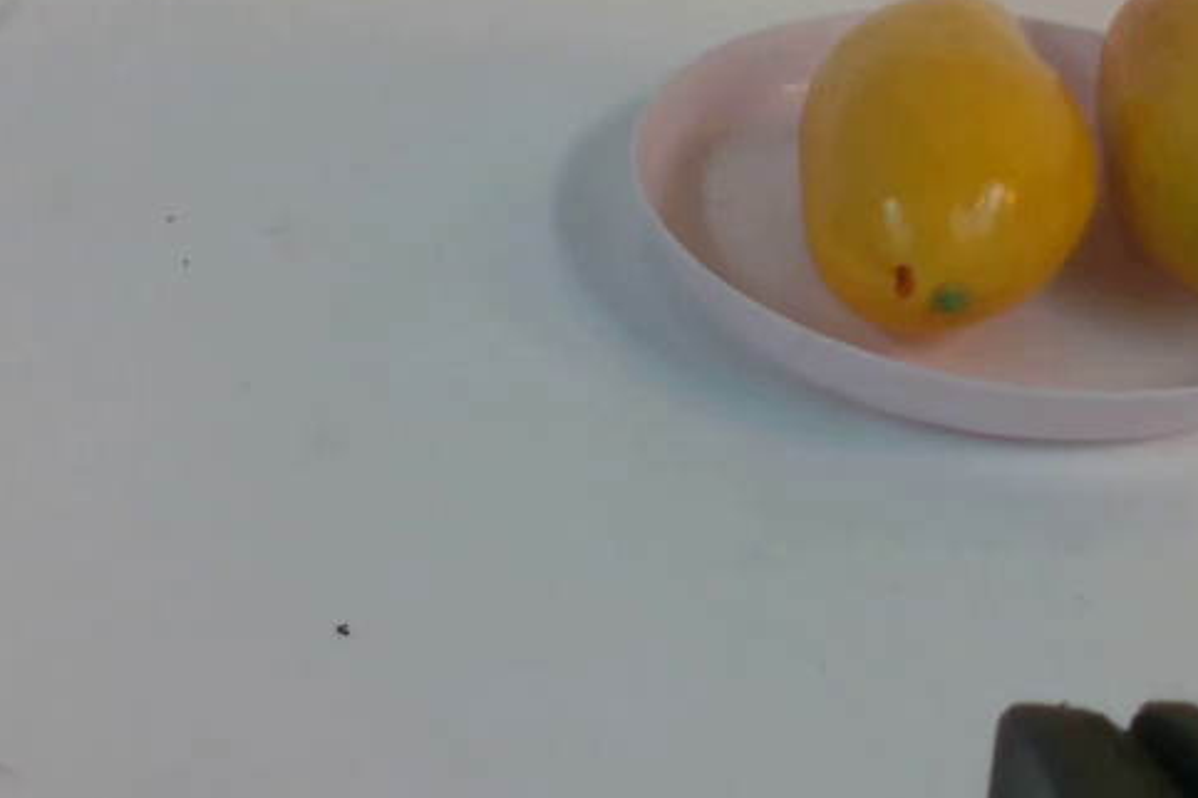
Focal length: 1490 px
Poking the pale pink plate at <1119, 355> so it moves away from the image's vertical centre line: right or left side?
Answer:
left
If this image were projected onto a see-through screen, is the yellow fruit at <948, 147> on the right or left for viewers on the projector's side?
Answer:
right
